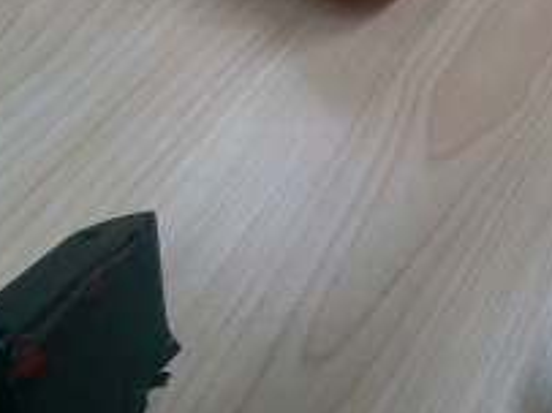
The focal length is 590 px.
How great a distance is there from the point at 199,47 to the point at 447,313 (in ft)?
0.338

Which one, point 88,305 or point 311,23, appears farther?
point 311,23

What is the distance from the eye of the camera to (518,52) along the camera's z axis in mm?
161

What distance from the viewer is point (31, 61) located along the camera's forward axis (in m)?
0.175

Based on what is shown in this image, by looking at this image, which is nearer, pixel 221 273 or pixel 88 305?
pixel 88 305

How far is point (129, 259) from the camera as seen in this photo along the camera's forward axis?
8.8 centimetres

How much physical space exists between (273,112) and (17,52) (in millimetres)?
77

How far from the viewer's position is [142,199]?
0.470 ft

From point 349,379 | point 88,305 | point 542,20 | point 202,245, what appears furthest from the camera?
point 542,20

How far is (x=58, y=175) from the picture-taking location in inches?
5.91

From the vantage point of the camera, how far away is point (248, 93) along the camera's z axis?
0.526 ft

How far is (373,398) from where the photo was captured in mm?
110

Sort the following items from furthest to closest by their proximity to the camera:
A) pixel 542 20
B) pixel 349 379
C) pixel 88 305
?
pixel 542 20 > pixel 349 379 > pixel 88 305

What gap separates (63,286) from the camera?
0.076 metres

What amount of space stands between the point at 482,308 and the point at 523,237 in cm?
2.1

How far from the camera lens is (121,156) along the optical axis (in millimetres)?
152

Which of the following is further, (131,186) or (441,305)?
(131,186)

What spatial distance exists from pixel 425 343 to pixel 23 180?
0.334ft

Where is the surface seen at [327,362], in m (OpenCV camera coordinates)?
(0.010, 0.031, 0.115)

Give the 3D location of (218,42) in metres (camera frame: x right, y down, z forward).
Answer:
(-0.015, -0.047, 0.173)

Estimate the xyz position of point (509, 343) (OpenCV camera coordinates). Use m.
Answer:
(0.047, 0.028, 0.113)

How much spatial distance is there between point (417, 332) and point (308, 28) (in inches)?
3.85

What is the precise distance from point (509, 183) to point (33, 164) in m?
0.115
